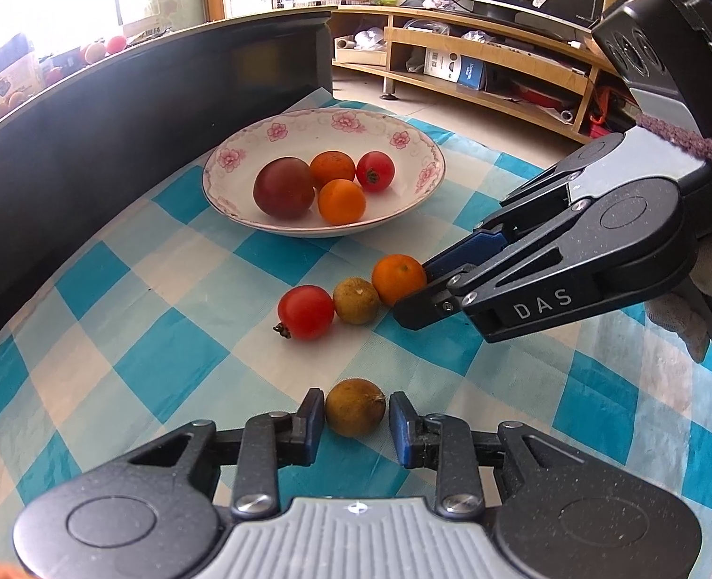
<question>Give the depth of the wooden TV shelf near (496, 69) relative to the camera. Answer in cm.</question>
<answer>Approximately 96.6 cm.</answer>
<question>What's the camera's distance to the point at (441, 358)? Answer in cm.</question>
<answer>Its depth is about 18.2 cm.</answer>
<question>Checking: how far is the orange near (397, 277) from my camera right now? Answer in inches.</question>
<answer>It's about 7.3 in away.</answer>
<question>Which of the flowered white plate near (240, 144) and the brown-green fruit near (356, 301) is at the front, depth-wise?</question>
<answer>It looks like the brown-green fruit is nearer.</answer>
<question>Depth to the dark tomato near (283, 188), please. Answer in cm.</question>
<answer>21.8 cm, roughly.</answer>
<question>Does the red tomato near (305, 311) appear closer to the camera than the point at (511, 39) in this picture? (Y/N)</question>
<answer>Y.</answer>
